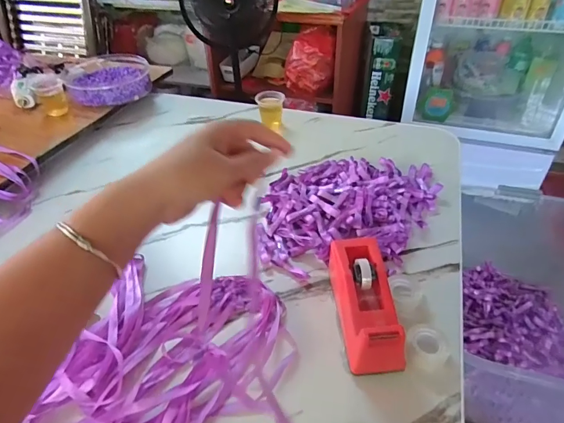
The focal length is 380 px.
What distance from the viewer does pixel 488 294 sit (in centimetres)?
94.0

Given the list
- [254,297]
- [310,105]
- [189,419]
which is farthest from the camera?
[310,105]

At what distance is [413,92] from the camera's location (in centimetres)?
156.9

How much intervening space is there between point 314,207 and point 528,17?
4.293ft

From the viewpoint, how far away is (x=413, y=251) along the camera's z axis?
567 mm

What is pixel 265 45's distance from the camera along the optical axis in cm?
203.3

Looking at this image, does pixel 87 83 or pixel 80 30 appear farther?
pixel 80 30

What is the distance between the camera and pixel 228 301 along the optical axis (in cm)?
49.6

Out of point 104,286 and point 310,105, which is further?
point 310,105

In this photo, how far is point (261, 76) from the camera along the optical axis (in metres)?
1.986

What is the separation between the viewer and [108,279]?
0.824 feet

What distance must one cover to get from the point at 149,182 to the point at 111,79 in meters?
0.873

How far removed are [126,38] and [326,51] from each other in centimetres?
130.9

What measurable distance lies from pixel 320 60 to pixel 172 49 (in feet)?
3.396

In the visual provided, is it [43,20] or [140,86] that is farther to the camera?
[43,20]

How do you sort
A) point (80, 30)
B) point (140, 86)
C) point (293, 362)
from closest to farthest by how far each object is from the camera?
1. point (293, 362)
2. point (140, 86)
3. point (80, 30)

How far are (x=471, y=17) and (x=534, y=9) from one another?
195mm

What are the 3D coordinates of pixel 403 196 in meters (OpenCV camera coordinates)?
(0.203, -0.026, 0.635)

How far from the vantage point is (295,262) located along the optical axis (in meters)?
0.550

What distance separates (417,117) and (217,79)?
3.089 ft

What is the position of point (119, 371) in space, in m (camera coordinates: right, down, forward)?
(-0.175, 0.173, 0.413)

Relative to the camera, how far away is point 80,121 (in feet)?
3.022

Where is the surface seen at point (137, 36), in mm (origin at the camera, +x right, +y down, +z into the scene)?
(-834, -1010, 2197)
